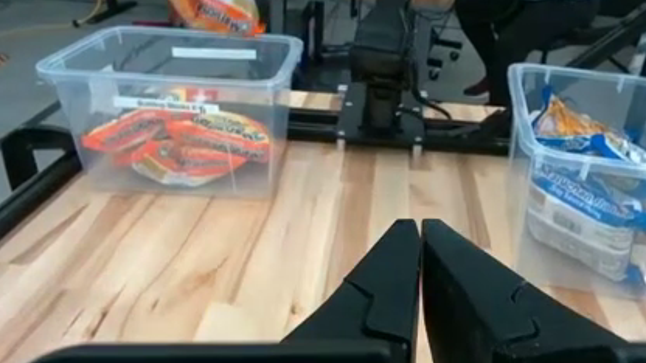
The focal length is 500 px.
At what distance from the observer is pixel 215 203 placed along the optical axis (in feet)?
1.93

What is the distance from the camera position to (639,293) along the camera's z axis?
0.46 m

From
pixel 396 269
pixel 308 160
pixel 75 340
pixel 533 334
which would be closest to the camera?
pixel 533 334

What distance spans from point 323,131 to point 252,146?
0.600 feet

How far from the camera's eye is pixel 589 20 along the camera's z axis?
2.06 m

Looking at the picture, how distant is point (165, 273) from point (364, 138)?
1.060 ft

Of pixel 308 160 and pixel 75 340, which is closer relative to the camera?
pixel 75 340

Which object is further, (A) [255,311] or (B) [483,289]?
(A) [255,311]

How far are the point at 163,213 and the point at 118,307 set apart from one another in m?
0.14

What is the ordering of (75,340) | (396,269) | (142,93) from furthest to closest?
1. (142,93)
2. (75,340)
3. (396,269)

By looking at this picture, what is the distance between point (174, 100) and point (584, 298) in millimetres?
450

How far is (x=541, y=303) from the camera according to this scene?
0.07 meters

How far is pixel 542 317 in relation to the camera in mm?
63

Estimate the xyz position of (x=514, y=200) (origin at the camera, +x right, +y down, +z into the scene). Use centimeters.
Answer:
(20.5, 2.1, 52.0)

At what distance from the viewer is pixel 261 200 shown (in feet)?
1.95

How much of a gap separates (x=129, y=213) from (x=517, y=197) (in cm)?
41.1

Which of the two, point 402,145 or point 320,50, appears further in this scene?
point 320,50

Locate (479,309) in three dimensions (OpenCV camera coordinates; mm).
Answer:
(21, 17, 66)

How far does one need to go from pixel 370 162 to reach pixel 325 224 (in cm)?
15.1

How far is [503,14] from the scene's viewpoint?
2.10m

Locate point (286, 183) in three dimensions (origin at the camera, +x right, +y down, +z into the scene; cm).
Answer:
(-4.3, 0.2, 62.6)

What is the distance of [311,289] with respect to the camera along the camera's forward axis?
18.58 inches

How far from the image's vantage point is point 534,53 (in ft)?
8.01
